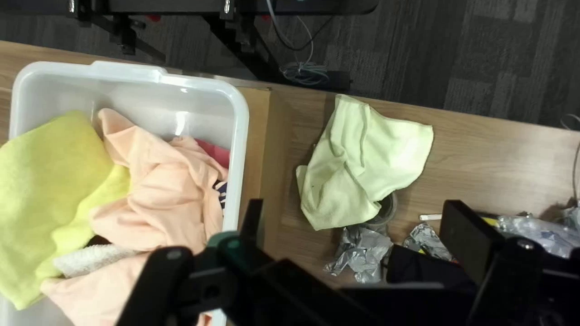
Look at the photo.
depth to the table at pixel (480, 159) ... 65.1 centimetres
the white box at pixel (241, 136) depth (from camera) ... 33.7 centimetres
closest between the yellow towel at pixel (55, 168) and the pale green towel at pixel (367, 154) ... The yellow towel
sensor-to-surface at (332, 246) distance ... 69.4 centimetres
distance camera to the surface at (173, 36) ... 148.9 centimetres
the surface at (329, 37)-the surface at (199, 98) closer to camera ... The surface at (199, 98)
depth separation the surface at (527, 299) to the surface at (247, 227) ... 4.5 centimetres
